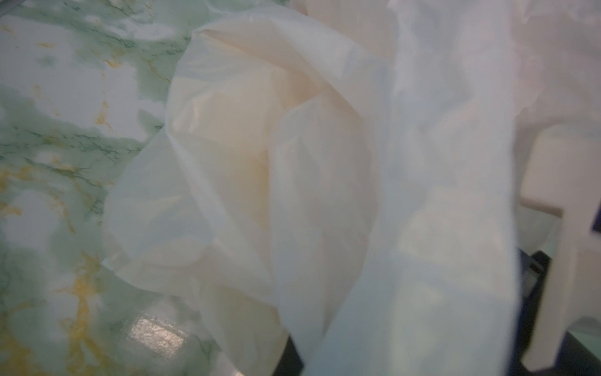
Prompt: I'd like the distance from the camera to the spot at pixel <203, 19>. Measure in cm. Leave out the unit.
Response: 18.5

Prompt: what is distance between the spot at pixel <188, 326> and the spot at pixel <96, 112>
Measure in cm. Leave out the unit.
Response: 15.3

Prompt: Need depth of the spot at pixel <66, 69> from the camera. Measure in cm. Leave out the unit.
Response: 14.8

